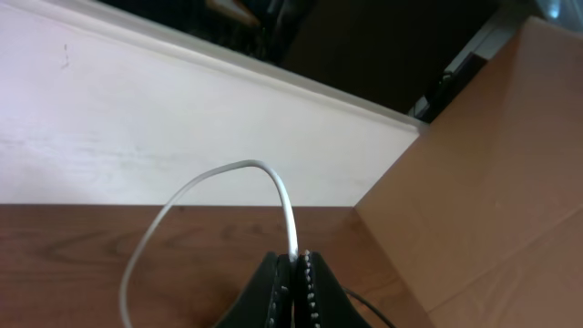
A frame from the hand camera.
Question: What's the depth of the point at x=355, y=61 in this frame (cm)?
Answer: 81.5 centimeters

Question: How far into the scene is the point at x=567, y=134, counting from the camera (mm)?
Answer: 683 millimeters

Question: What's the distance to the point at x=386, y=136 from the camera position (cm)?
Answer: 88.2 centimeters

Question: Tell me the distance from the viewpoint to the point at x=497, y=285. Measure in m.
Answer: 0.753 meters

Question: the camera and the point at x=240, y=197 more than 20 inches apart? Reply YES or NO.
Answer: YES

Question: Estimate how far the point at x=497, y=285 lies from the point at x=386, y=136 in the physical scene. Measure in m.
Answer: 0.485 meters

